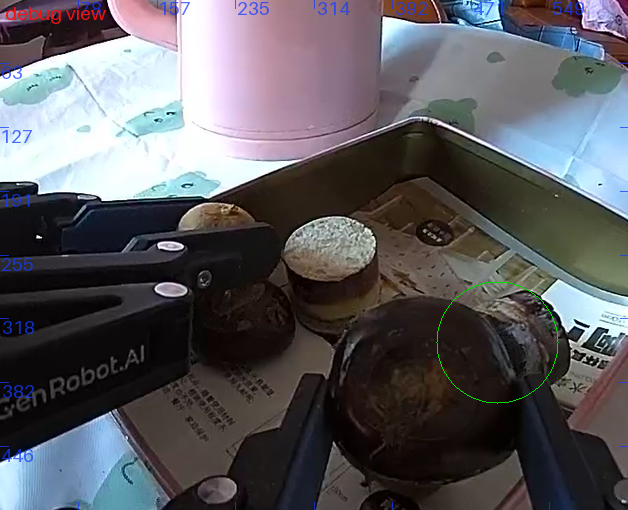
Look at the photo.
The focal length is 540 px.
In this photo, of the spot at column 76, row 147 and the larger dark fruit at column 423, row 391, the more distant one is the spot at column 76, row 147.
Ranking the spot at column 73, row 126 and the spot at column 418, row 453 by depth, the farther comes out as the spot at column 73, row 126.
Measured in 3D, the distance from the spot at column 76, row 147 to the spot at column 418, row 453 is thirteen inches.
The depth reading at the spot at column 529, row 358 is six inches.
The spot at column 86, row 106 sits fifteen inches from the camera.
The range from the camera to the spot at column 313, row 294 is eight inches.
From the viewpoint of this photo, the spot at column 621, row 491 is three inches away.
